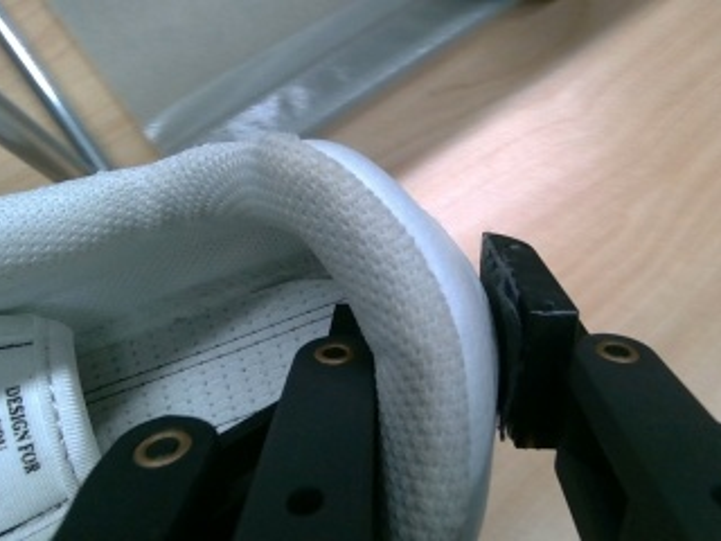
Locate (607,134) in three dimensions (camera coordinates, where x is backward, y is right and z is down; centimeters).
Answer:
(-21.2, 11.1, -6.2)

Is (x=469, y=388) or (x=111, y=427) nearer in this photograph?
(x=469, y=388)

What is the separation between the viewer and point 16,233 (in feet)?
0.28

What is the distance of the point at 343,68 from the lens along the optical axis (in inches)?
8.42

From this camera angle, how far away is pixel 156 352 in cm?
13.4

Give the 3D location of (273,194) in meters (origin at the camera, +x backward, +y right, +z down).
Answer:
(-0.083, -0.014, -0.013)

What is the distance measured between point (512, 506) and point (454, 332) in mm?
135

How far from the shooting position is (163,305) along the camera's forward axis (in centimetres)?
13.0

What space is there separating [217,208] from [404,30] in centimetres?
16.7

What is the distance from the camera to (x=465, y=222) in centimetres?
20.0

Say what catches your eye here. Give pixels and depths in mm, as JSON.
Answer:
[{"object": "padded heel collar", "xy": [415, 327], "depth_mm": 68}]

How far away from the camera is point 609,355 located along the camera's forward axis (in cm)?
7.4

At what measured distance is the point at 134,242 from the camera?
93mm

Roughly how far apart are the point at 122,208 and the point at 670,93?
0.24m

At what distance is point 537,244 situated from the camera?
0.649 ft

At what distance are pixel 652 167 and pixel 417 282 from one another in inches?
7.49

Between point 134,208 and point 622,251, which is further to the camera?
point 622,251

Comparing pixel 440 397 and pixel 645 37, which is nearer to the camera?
pixel 440 397
